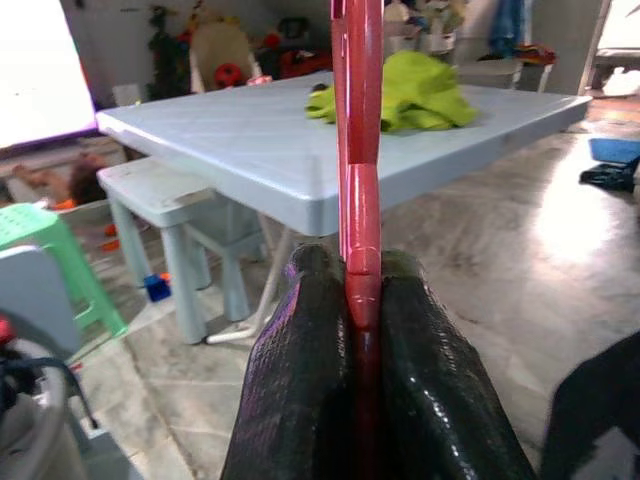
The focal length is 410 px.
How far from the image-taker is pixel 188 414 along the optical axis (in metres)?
1.035

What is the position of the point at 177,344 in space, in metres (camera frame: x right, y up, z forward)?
(-0.449, -0.323, 1.244)

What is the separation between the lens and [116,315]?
128.0cm

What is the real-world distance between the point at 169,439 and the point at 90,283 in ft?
1.722

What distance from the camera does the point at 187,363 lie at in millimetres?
1180

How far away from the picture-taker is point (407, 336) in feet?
0.204

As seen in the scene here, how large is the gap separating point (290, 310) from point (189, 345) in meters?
1.277

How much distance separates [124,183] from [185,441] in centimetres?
75.8

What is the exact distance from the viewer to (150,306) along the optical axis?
1.403 meters

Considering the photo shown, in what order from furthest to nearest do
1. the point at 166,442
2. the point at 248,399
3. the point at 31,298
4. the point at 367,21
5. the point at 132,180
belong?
the point at 132,180, the point at 166,442, the point at 31,298, the point at 367,21, the point at 248,399

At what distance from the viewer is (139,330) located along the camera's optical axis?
130.4 centimetres

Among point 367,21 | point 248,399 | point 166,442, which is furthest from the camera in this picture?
point 166,442

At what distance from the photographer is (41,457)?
34.8 cm

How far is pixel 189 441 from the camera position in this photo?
3.186 ft

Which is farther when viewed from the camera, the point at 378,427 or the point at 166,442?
the point at 166,442

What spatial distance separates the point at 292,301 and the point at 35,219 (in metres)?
1.293

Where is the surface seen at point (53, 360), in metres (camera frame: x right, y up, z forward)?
(-0.290, -0.130, 0.431)

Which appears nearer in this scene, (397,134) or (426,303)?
(426,303)

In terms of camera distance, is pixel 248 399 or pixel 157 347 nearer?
pixel 248 399

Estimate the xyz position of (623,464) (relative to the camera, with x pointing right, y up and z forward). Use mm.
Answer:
(259, -192, 343)

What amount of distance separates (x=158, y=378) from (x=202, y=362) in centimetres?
12.5

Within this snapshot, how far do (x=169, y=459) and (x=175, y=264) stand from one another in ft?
1.573

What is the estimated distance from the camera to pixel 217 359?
1188 millimetres
